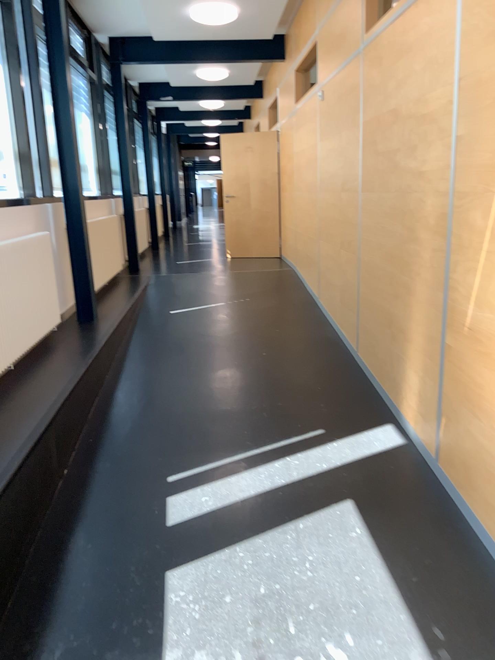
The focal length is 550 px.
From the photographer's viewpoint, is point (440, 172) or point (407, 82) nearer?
point (440, 172)

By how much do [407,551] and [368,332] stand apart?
1965 mm

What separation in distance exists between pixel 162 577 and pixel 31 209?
10.2 feet

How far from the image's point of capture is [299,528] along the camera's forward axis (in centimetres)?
258

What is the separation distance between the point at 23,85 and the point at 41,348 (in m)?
2.14

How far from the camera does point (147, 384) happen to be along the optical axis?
4168 millimetres

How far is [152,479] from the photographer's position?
2.99 meters

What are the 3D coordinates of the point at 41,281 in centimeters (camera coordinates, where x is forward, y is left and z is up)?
(405, 151, 31)

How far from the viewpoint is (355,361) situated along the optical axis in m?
4.50

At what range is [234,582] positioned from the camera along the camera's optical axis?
2.27m

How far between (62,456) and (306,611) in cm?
156

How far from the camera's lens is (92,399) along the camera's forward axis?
3.79 m

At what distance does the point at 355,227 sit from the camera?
430cm

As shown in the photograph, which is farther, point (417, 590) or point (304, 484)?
point (304, 484)

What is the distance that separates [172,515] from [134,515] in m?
0.19

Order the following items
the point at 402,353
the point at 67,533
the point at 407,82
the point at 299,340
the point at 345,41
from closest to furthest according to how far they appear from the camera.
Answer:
1. the point at 67,533
2. the point at 407,82
3. the point at 402,353
4. the point at 345,41
5. the point at 299,340

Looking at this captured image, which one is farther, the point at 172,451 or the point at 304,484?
the point at 172,451

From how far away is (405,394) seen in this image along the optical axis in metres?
3.33

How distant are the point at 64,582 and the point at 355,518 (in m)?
1.34

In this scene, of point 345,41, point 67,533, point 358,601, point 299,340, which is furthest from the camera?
point 299,340

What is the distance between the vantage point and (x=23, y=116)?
14.5ft

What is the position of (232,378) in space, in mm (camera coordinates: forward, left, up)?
(4219, 111, -433)

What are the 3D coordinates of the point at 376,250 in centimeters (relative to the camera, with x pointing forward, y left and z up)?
(380, -90, 50)
